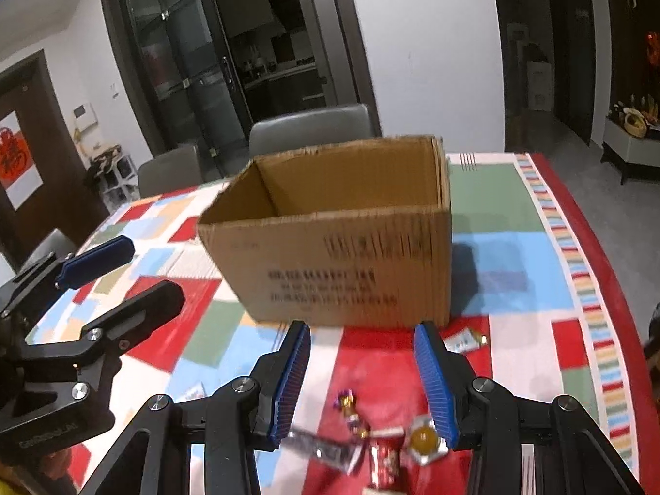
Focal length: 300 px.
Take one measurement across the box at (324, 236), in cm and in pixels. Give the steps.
True size ≈ 20.4 cm
Opposite edges: (321, 146), (328, 325)
Size in the image = √((328 − 321)² + (325 − 146)²) = 179 px
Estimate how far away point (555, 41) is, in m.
2.066
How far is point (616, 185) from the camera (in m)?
1.512
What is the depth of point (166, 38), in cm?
117.6
